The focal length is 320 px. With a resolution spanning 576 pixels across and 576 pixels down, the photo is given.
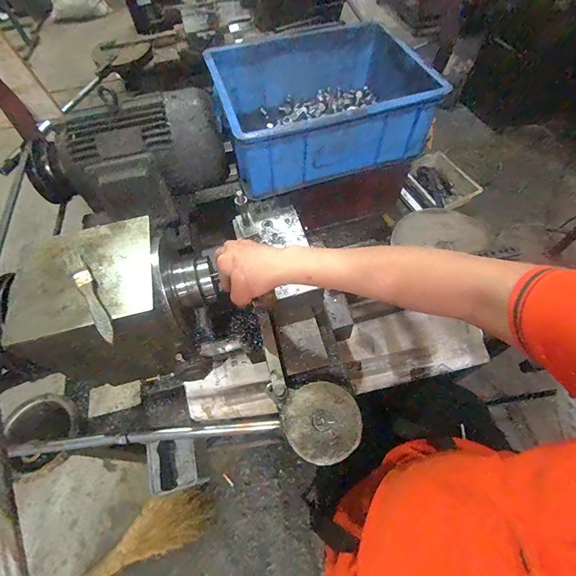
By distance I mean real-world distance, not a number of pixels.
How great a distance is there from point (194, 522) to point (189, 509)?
0.141ft

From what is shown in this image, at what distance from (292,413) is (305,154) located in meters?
0.45

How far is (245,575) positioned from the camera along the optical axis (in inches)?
42.31

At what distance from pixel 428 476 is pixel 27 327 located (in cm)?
49.8

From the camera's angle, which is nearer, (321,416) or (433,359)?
(321,416)

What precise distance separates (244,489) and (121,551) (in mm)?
429

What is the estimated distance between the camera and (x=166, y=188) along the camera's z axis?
2.113 ft

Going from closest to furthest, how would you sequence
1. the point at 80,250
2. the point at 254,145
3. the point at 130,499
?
the point at 80,250 < the point at 254,145 < the point at 130,499

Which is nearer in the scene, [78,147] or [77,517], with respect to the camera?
[78,147]

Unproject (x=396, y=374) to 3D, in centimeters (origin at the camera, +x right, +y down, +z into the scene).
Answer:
(21.0, 16.8, 63.0)

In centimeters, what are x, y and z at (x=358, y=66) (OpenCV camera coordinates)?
(17.0, -53.2, 78.1)

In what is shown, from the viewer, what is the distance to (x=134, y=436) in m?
0.46

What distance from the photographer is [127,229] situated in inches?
17.51

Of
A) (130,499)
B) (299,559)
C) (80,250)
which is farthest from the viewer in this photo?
(130,499)

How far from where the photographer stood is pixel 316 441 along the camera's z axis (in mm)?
420

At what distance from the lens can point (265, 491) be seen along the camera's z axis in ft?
3.89

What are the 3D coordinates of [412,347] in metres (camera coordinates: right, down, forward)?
(0.241, 0.115, 0.628)

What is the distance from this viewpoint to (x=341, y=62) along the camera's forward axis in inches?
30.06

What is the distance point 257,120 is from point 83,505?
1.43 metres

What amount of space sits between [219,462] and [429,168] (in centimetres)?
120.1

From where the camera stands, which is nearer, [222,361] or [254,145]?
[254,145]

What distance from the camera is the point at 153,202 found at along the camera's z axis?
2.058 feet

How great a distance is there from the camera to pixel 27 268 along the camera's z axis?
0.42 m
